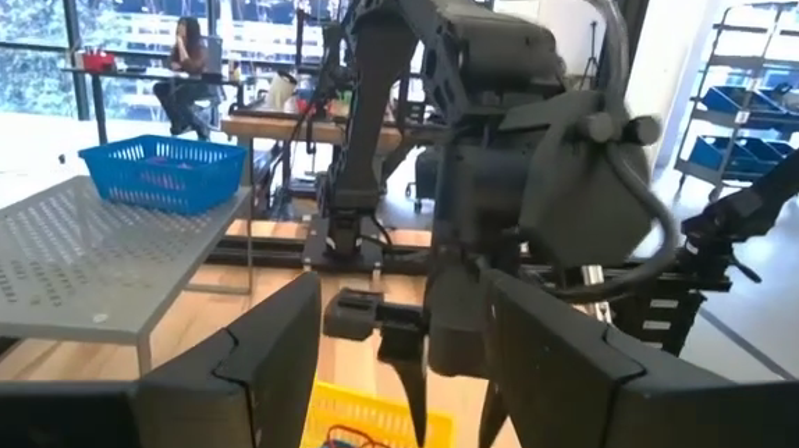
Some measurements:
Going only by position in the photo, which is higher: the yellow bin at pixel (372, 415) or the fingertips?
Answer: The fingertips are higher in the photo.
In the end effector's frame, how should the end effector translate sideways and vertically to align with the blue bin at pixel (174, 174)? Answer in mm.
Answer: You'd move 205 mm left and 65 mm down.
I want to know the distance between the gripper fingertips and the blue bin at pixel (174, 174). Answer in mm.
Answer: That's about 407 mm.
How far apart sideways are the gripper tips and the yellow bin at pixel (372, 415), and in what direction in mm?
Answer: About 4 mm left, I think.
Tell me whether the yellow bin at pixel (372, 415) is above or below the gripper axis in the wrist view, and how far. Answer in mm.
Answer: Go 246 mm down.
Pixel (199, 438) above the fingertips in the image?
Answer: No.
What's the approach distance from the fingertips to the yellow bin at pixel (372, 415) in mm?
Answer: Still 212 mm.
